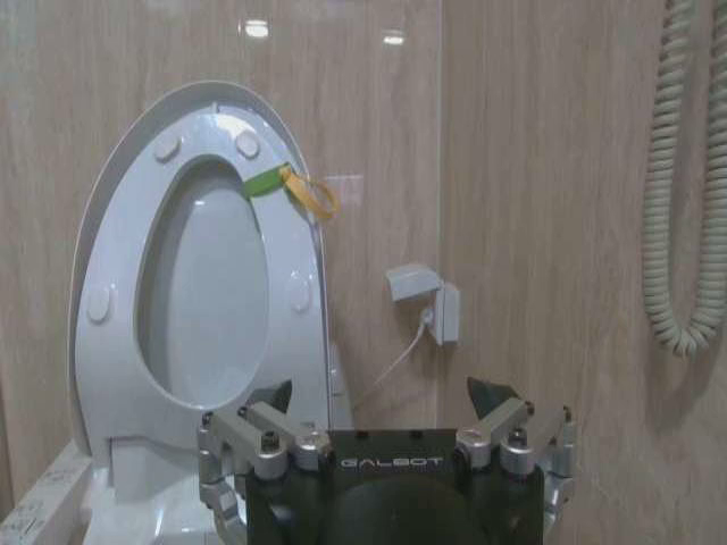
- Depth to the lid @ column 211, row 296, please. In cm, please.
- Roughly 62.5 cm
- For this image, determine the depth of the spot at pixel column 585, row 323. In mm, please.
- Roughly 411 mm
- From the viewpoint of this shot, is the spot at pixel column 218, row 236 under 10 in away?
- Nope
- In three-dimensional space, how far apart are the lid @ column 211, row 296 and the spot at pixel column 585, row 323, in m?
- Roughly 0.556 m
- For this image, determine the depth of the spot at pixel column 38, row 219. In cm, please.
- Roughly 83.7 cm
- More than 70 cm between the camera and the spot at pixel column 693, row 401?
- Nope
